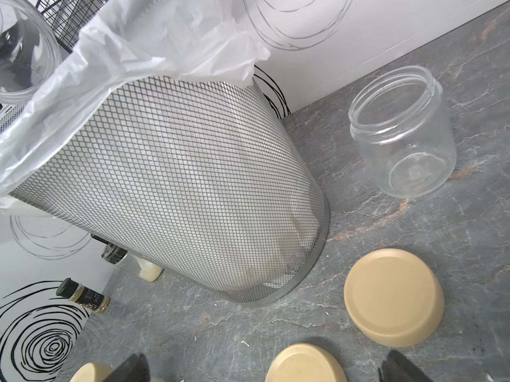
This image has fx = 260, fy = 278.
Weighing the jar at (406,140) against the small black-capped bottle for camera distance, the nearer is the jar.
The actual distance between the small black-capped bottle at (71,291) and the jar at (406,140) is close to 0.716 meters.
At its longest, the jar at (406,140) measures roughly 0.124 meters.
